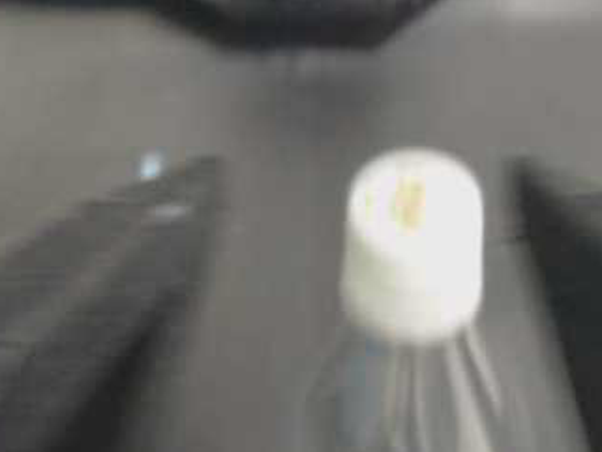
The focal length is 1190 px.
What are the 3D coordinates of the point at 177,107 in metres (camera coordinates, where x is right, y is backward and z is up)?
(-0.059, -0.572, 0.056)

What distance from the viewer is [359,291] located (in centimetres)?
24.0

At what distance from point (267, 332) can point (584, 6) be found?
0.273 metres

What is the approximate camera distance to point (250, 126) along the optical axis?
560mm

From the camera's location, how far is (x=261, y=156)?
1.780 ft

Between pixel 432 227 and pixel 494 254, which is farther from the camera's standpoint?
pixel 494 254

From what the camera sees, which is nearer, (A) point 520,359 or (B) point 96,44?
(A) point 520,359

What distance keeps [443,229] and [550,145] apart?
1.053ft

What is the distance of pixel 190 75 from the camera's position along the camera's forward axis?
0.590m

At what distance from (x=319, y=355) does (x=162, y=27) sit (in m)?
0.239

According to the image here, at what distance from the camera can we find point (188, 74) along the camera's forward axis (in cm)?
59.1

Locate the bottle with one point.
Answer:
(407, 439)

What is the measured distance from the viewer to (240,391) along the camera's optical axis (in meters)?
0.446

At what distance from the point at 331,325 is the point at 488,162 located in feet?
0.386

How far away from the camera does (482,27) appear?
609 mm

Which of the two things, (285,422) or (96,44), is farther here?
(96,44)

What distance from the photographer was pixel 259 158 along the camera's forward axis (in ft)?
1.777

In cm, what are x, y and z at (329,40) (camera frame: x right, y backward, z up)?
(1.4, -60.6, 9.5)
